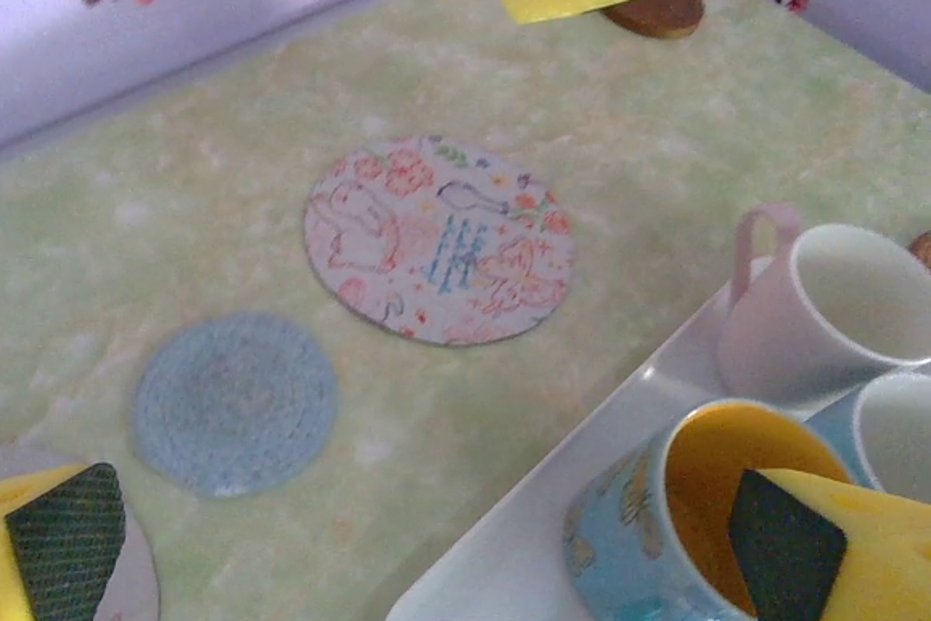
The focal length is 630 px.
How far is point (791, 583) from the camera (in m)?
0.082
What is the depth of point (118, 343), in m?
0.358
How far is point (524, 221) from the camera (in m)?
0.445
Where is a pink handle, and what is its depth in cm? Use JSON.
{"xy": [787, 221], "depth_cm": 34.9}
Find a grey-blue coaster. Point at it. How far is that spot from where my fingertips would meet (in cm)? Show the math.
Where the fingertips would meet: pixel (423, 459), depth ≈ 9.5 cm
Grey-blue coaster: pixel (235, 399), depth ≈ 34.3 cm
Forward = object depth - fingertip depth = 34.3 - 9.5 = 24.8 cm
Right of the fingertips ≈ -9.9 cm
Down from the fingertips ≈ 4.5 cm
Total distance = √(forward² + right² + down²) = √(24.8² + (-9.9)² + 4.5²) = 27.1 cm
